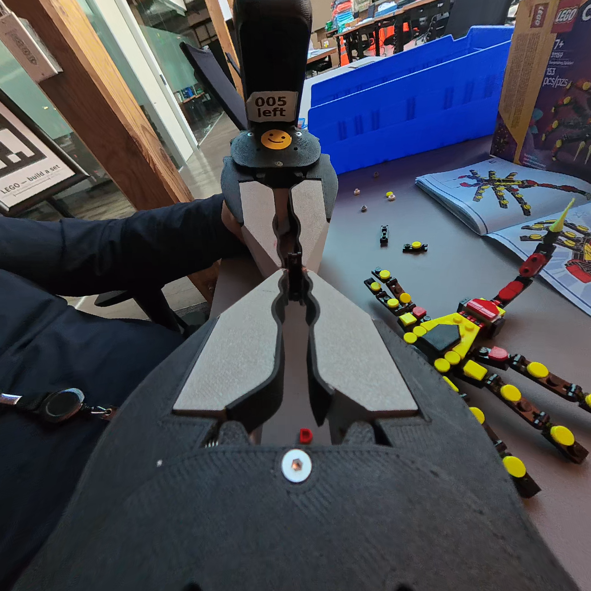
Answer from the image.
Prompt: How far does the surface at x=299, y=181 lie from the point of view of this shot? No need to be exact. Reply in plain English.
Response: It's 8 in away.

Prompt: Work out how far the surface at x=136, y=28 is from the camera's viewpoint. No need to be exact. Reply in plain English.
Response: It's roughly 152 in from the lens.

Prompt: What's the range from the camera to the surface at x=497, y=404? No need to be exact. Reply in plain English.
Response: The camera is 6 in from the surface at x=497, y=404.

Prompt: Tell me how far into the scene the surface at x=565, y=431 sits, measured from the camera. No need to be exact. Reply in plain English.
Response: The depth is 5 in.

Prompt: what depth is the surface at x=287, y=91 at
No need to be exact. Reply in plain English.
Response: Roughly 7 in.

